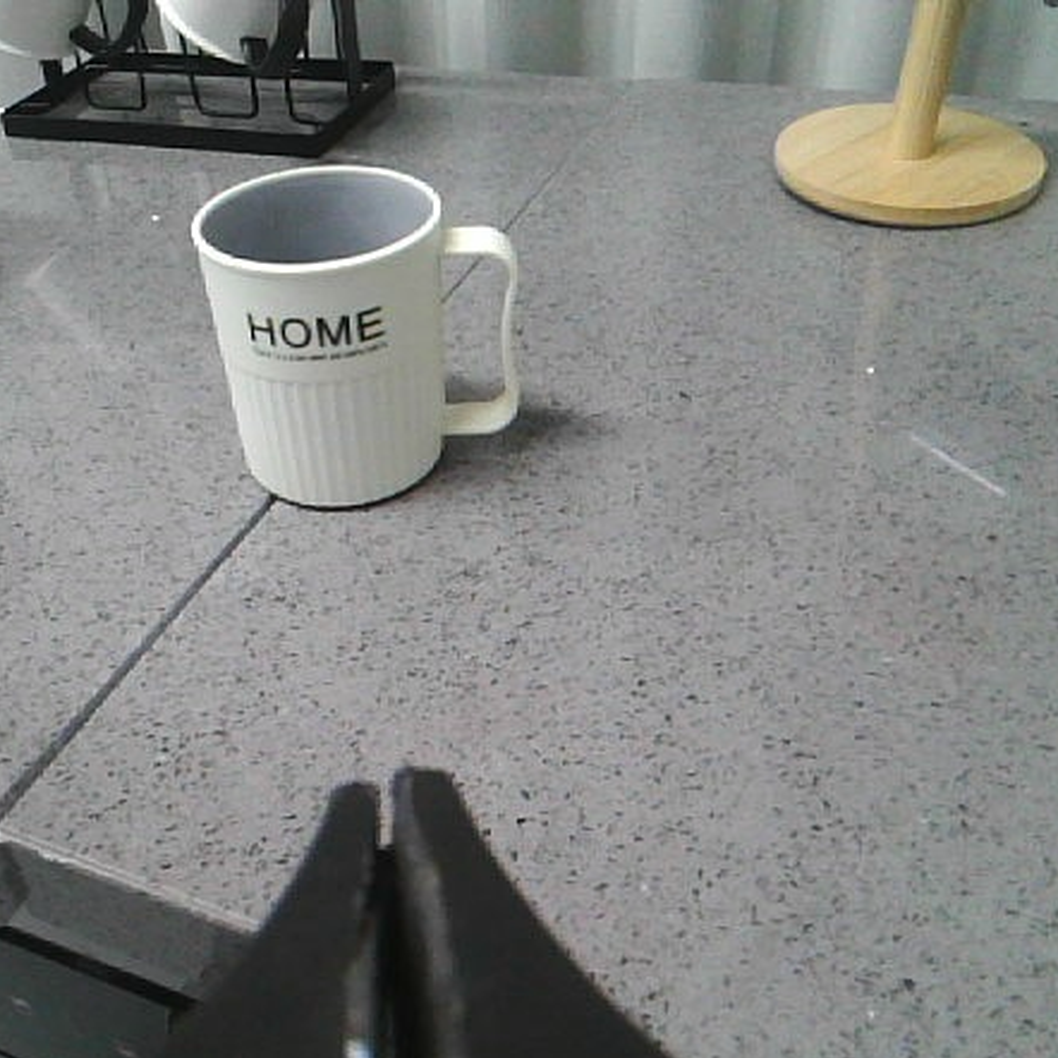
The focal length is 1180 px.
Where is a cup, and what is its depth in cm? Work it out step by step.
Pixel: (312, 221)
Endpoints: (335, 166), (410, 483)
Size in the image = √((410 − 335)² + (483 − 166)²) = 326 px
Physical size ≈ 11.4 cm
Depth = focal length × physical size ÷ size in the image = 1180 × 11.4 ÷ 326 = 41.3 cm
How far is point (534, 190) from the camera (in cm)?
62.3
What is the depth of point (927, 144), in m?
0.58
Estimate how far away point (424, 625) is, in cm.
37.5
